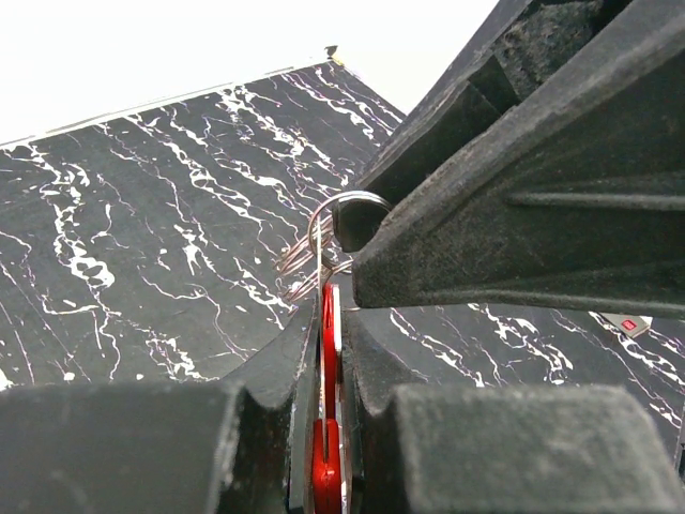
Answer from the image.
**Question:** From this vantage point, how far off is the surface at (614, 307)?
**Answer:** The surface at (614, 307) sits about 0.084 metres away.

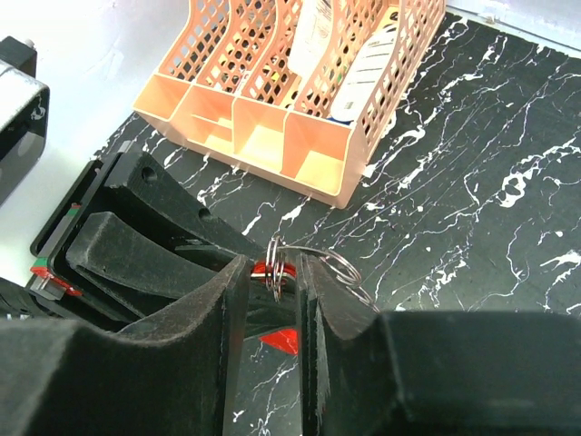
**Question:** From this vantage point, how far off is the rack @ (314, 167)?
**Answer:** The rack @ (314, 167) sits about 0.474 metres away.

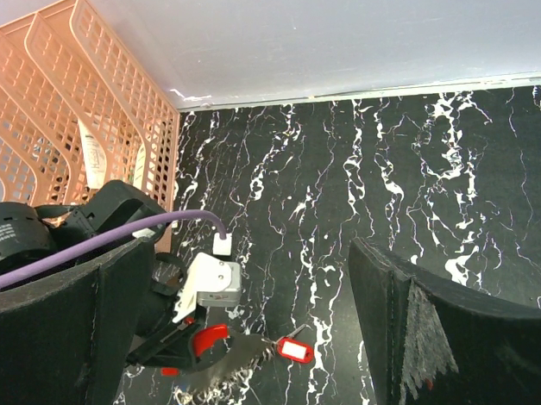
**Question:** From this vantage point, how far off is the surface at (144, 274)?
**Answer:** The surface at (144, 274) sits about 0.134 metres away.

